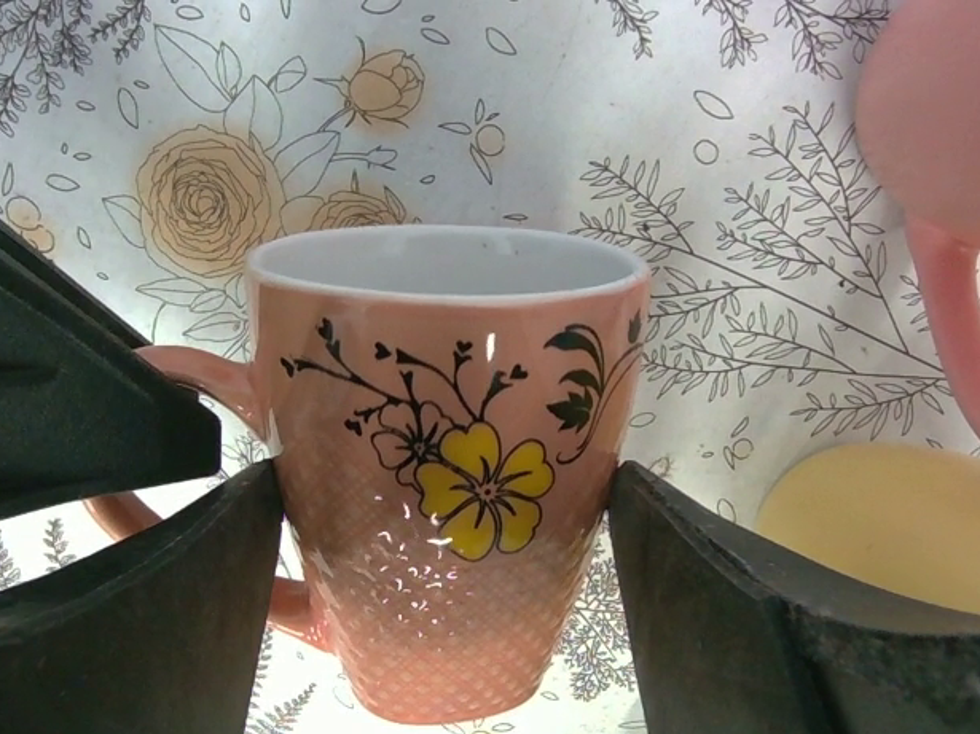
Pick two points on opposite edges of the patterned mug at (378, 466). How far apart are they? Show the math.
Real size ~ 10.8 cm
Edges: (354, 691), (404, 226)
Apparent size = sqrt((404 - 354)**2 + (691 - 226)**2) = 468 px
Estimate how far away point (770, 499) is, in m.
0.197
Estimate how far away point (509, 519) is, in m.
0.119
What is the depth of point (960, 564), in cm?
12.3
